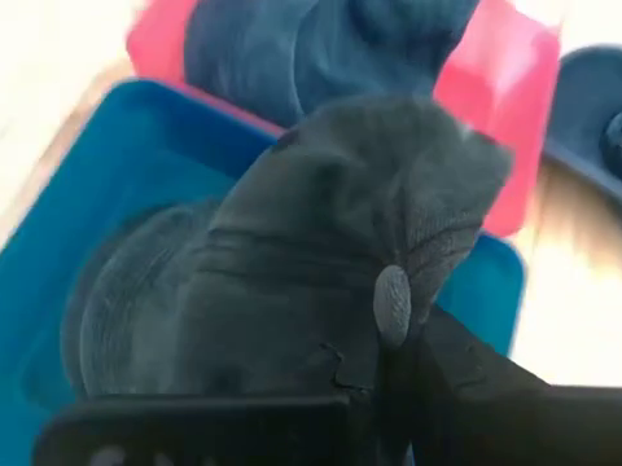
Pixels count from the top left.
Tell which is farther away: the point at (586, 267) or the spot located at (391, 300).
The point at (586, 267).
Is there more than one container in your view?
Yes, there is more than one container in view.
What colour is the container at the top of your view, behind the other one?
Pinkish red
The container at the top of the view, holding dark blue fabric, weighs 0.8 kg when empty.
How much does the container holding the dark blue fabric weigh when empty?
0.8 kg
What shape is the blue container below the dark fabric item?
Rectangular with rounded corners
